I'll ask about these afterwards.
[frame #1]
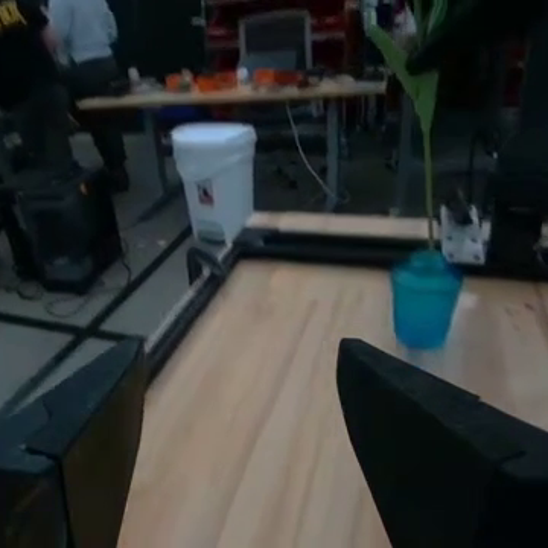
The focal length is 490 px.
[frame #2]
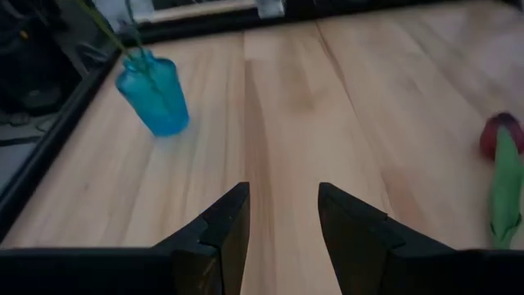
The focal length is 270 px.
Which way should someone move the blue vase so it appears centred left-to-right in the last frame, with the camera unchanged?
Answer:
Right
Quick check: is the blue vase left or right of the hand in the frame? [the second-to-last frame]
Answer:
Right
